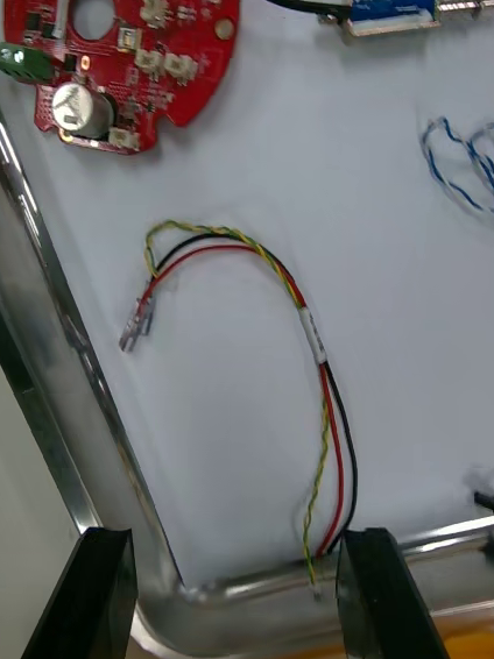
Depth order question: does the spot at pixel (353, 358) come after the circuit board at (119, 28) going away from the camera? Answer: yes
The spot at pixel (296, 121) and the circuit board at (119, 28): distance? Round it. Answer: 3 in
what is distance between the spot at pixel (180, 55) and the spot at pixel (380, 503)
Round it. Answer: 8 in
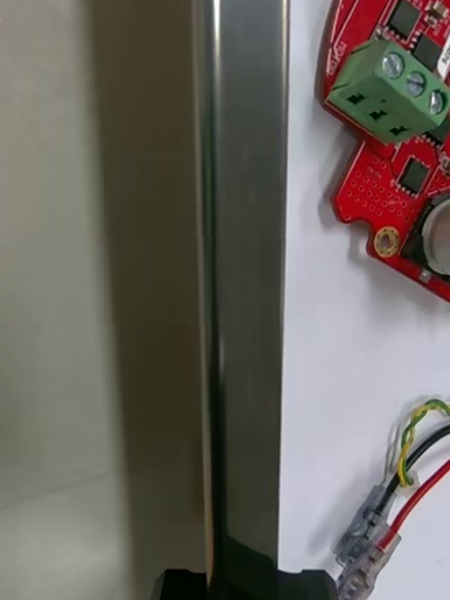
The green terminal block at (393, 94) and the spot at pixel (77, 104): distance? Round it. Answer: 2 in
